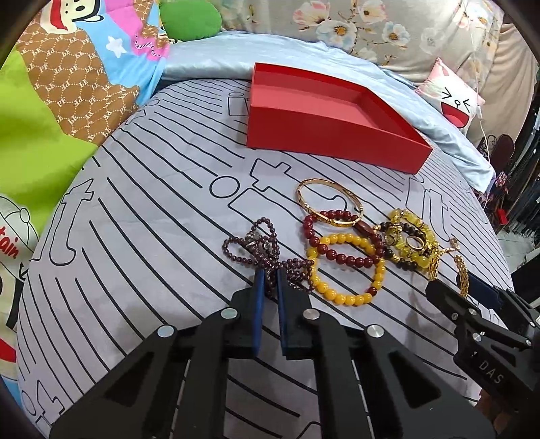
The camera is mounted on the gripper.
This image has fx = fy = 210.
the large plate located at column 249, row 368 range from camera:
Not visible
pixel column 379, row 138 camera depth:
19.7 cm
empty red box (x, y):
column 324, row 135
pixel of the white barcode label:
No white barcode label visible
pixel column 440, row 257 camera distance:
16.5 cm
